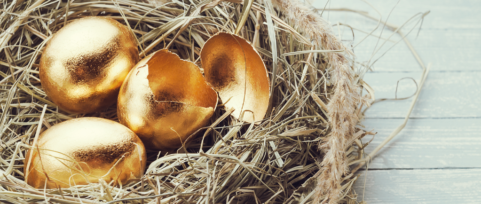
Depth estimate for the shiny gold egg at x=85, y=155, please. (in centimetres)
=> 17.6
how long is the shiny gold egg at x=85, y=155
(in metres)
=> 0.056
